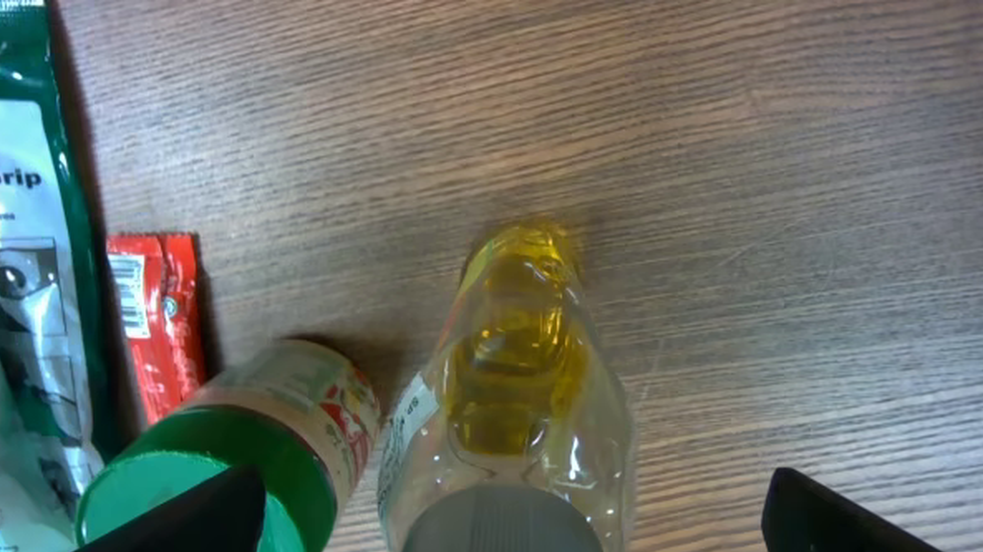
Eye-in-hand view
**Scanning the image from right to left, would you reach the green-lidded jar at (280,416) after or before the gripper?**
after

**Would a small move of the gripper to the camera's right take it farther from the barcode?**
yes

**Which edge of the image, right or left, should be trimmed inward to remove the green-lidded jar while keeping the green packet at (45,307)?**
right

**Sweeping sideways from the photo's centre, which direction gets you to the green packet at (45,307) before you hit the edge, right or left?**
left

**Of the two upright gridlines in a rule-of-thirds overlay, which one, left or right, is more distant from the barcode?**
right

